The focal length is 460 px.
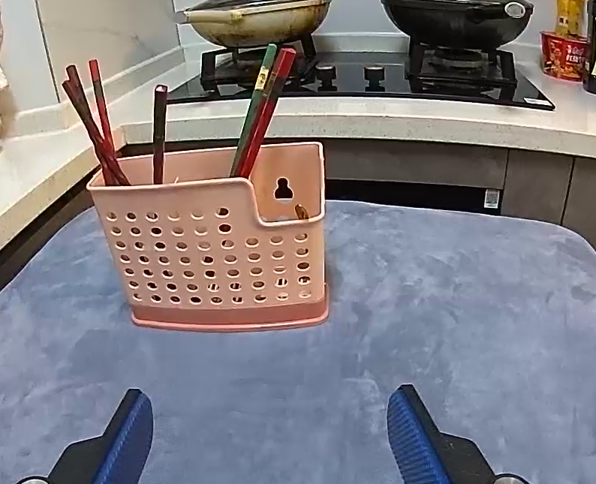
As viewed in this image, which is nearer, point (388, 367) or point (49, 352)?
point (388, 367)

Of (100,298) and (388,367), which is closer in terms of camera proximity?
(388,367)

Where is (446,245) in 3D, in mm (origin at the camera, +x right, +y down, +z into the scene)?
(163, 2, 494)

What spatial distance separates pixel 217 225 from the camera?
0.347 metres

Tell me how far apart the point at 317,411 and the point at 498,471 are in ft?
0.456

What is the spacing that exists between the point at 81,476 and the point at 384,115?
0.691 meters

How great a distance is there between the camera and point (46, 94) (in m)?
0.796

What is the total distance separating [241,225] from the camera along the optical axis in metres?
0.347

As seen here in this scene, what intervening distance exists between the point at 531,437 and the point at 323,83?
73.0 cm

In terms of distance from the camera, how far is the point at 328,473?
0.280 m

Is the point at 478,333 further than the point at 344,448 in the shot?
Yes

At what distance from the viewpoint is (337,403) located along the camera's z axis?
0.330m

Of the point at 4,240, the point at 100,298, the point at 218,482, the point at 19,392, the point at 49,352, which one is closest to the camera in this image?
the point at 218,482

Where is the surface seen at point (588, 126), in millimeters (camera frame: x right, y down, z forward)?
(487, -202, 654)

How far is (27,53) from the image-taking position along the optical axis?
75.0cm

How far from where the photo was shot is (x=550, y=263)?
1.493 feet

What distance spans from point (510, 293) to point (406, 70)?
61.2cm

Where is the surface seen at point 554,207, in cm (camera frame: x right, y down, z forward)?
(44.4, -6.8, 72.0)

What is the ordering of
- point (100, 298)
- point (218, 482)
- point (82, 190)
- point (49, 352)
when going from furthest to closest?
point (82, 190) → point (100, 298) → point (49, 352) → point (218, 482)

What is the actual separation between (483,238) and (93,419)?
439 mm

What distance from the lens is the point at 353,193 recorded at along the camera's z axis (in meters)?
0.794

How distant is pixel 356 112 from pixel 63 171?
0.465 m

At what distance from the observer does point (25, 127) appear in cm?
83.1
